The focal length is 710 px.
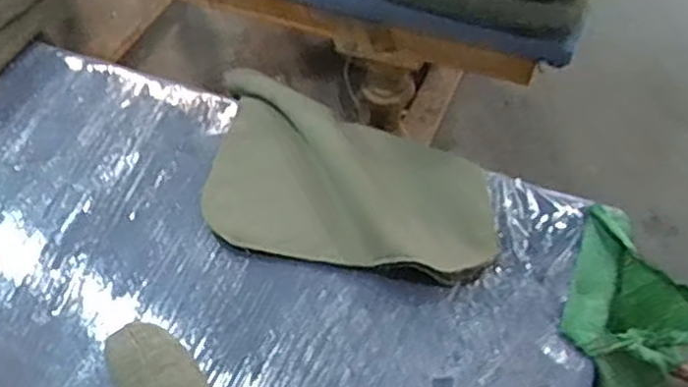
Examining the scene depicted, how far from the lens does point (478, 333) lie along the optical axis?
0.99m

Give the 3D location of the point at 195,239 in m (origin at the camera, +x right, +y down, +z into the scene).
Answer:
(-0.231, 0.071, 1.080)

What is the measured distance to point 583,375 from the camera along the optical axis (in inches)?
38.63

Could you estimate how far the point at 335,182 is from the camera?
110.7cm

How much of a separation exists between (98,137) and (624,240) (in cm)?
87.1

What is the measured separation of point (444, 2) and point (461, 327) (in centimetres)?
55.3

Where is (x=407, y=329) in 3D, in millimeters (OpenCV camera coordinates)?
(84, 186, 982)

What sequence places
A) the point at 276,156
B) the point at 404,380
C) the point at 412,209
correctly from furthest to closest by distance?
the point at 276,156, the point at 412,209, the point at 404,380

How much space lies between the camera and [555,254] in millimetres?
1070

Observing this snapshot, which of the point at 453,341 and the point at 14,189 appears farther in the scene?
the point at 14,189

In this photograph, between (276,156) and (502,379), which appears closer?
(502,379)

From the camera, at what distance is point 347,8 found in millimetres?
1325

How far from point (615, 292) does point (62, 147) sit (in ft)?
3.04

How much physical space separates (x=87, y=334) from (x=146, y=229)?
0.20 metres

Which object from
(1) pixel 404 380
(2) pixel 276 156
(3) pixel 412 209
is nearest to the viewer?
(1) pixel 404 380

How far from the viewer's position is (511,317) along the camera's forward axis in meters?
1.00

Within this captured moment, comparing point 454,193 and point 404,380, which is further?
point 454,193

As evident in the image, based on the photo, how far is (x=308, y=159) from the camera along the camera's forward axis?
3.769ft

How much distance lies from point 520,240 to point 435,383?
0.28 metres

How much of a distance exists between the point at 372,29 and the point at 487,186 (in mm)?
385

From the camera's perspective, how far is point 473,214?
3.622ft

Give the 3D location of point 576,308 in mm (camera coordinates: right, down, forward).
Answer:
(317, 160, 1016)

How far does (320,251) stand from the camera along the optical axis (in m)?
1.06
